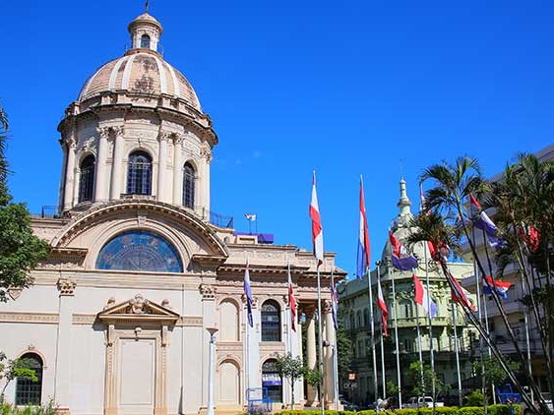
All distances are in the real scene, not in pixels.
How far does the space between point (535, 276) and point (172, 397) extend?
86.4ft

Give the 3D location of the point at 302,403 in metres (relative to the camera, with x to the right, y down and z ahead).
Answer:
(1.71, 13.21, 42.42)

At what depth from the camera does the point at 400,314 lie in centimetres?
6974

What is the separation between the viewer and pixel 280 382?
42234 mm

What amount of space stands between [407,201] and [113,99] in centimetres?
4371

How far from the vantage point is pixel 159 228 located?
40.1 metres

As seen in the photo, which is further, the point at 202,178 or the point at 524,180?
the point at 202,178

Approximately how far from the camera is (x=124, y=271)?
38.9 m

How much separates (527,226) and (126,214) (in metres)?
24.8

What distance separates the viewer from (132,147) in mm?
45724

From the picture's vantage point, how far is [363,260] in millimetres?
29044

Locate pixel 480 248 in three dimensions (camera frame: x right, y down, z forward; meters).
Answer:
(17.01, 3.41, 53.00)

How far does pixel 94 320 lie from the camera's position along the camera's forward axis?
37.8 metres

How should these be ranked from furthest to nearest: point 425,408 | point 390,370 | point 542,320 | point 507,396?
point 390,370 → point 507,396 → point 425,408 → point 542,320

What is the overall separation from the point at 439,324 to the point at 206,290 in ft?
120

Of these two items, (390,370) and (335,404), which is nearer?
(335,404)

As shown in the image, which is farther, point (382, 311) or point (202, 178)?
point (202, 178)

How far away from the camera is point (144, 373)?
38.0 m

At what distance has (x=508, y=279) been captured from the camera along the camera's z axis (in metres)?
51.4

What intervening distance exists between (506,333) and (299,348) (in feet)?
61.5

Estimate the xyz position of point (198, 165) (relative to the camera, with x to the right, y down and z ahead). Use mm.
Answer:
(-6103, -3238, 48663)

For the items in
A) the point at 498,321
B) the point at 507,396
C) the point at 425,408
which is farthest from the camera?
the point at 498,321

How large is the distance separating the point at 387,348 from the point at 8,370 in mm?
46234
